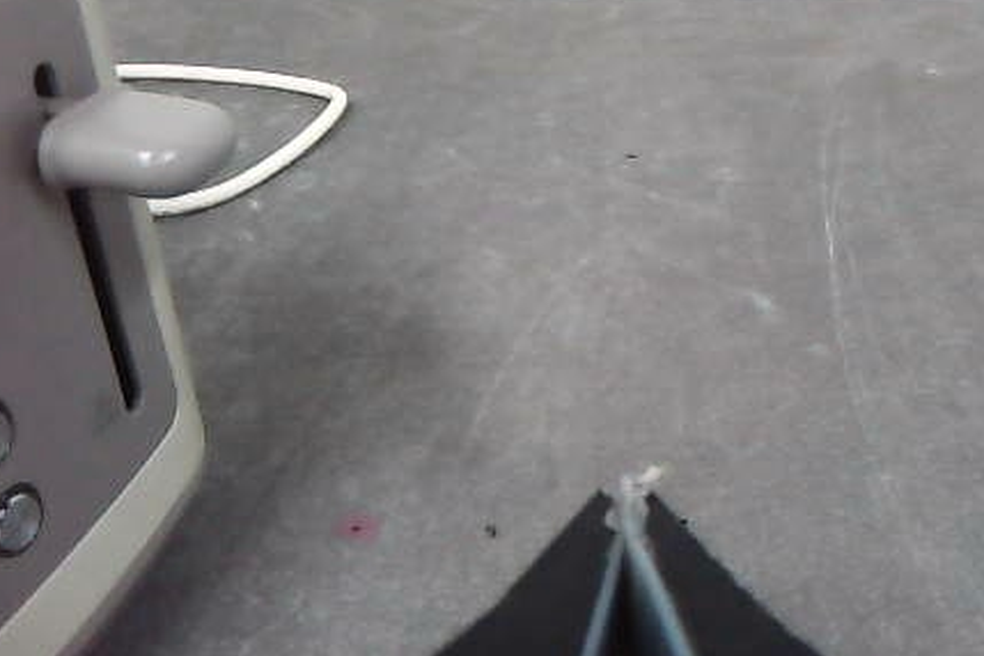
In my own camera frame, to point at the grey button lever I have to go up.
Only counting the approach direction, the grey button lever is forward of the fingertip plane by 82 mm.
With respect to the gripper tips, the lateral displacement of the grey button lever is 95 mm to the left.
